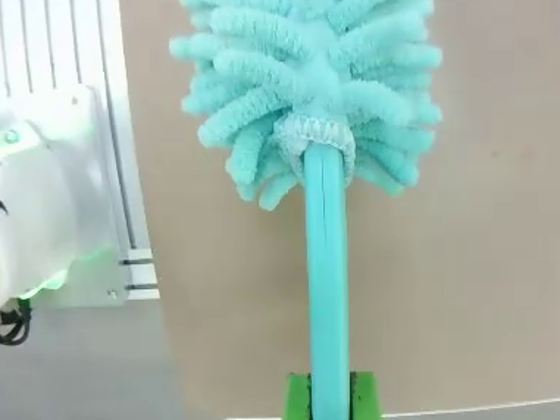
The distance between the lens and the teal chenille duster at pixel (310, 16) is one hundred twenty-three millimetres.
From where the picture was taken, pixel (191, 378) is about four hundred thirty-five millimetres away.
Of pixel (44, 406) and pixel (444, 281), the shallower in depth is pixel (444, 281).
The z-distance from the camera to pixel (500, 325) is three hundred ninety-nine millimetres.
In camera coordinates, pixel (547, 385) has a depth of four hundred twelve millimetres.
From the lens, pixel (377, 366) is about four hundred eighteen millimetres away.
